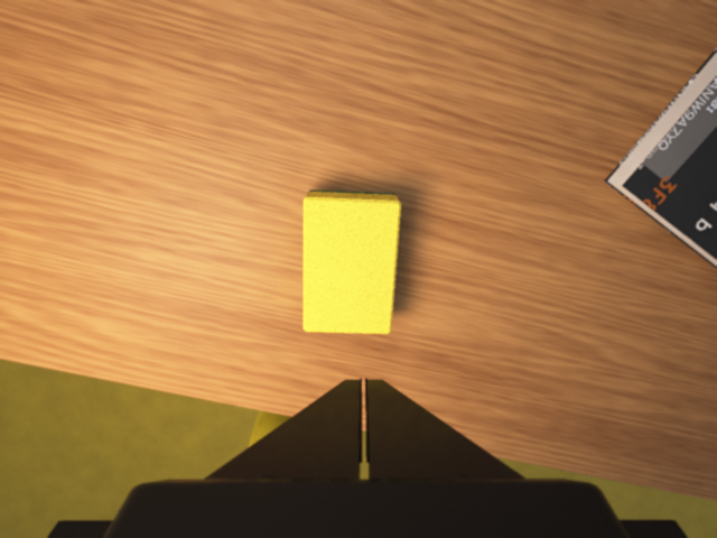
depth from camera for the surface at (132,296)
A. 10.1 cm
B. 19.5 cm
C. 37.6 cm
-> C.
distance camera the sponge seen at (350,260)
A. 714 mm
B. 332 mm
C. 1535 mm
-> B.
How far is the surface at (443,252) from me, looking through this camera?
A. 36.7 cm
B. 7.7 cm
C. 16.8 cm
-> A.
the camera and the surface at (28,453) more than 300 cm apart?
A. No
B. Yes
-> A.
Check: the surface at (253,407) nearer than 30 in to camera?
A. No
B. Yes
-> B.
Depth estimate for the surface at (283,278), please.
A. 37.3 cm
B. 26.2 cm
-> A.
